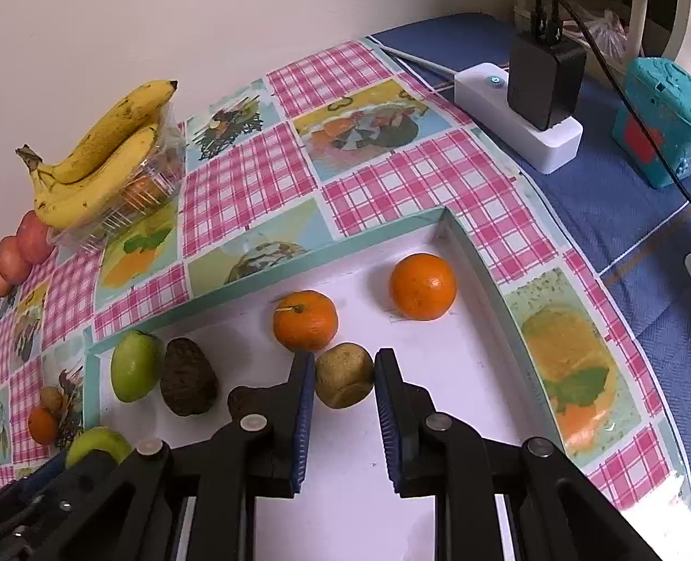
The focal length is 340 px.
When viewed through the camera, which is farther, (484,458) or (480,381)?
(480,381)

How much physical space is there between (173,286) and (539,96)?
0.304 meters

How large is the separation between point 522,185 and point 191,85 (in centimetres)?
39.4

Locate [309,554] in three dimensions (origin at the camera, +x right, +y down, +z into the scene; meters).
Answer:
(-0.020, 0.154, 0.144)

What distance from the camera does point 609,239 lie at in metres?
0.174

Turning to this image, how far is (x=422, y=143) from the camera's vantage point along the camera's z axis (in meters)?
0.237

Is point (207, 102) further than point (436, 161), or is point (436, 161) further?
point (207, 102)

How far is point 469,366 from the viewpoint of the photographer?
17.1cm

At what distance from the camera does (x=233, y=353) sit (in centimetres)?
21.0

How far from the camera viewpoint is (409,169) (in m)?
0.231

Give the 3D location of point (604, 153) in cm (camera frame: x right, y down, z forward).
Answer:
(21.2, -10.1, 20.1)

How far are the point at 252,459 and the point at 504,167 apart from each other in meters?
0.230

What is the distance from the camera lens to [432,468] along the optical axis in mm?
67

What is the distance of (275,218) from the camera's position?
243 millimetres

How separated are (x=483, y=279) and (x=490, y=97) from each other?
0.520 ft

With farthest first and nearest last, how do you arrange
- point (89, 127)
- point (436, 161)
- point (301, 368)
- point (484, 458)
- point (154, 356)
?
point (89, 127), point (436, 161), point (154, 356), point (301, 368), point (484, 458)

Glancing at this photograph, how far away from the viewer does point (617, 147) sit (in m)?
0.200

